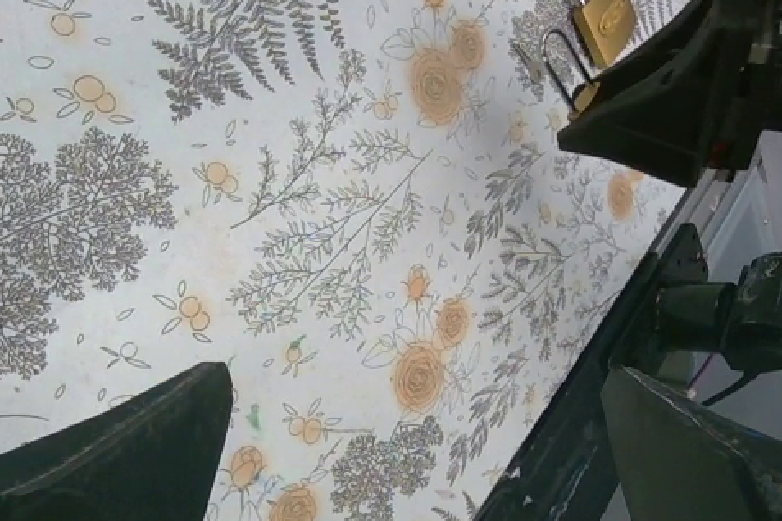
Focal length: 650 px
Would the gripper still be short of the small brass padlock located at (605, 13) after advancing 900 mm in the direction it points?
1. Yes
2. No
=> 2
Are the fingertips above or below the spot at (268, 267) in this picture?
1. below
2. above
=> 1
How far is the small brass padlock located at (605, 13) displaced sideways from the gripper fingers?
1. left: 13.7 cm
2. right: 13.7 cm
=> 2
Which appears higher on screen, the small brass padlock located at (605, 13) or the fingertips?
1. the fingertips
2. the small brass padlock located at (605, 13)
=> 2
